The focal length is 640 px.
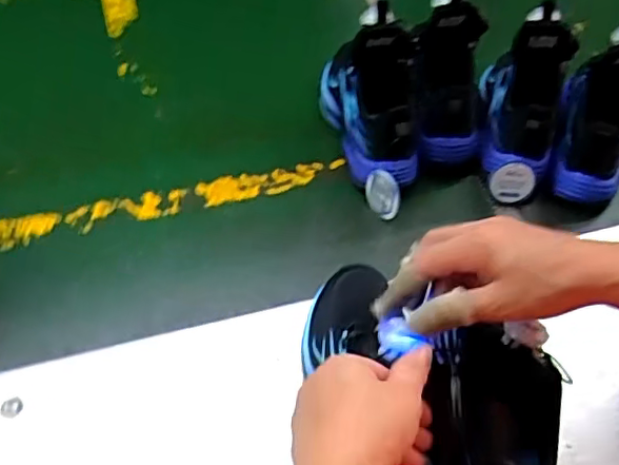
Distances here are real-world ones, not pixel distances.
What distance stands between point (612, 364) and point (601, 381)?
0.020 meters

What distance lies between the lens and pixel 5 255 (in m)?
0.631

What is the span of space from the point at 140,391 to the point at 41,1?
0.627 meters

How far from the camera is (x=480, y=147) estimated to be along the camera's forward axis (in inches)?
26.48

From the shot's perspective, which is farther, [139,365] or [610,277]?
[139,365]

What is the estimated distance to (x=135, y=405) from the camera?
518 mm

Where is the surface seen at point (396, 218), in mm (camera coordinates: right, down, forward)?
(90, -13, 659)

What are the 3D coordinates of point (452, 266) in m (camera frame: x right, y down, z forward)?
(0.090, 0.022, 0.399)

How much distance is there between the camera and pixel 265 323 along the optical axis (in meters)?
0.559

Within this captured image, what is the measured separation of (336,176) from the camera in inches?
27.10

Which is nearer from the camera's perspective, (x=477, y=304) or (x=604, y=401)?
(x=477, y=304)

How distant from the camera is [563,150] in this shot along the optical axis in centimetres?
64.6

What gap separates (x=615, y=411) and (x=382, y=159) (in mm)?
311

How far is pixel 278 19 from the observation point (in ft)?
3.311

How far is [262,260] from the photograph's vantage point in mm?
653

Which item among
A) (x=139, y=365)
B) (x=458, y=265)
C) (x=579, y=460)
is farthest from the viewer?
(x=139, y=365)

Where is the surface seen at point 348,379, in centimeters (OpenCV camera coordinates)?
(2.0, 7.6, 32.5)

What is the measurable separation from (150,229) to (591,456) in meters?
0.448

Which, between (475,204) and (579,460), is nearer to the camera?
(579,460)

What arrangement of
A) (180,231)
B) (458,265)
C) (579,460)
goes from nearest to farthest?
(458,265) < (579,460) < (180,231)

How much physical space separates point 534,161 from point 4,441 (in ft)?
1.767

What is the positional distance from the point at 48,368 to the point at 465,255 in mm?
350

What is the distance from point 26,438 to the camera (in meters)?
0.491
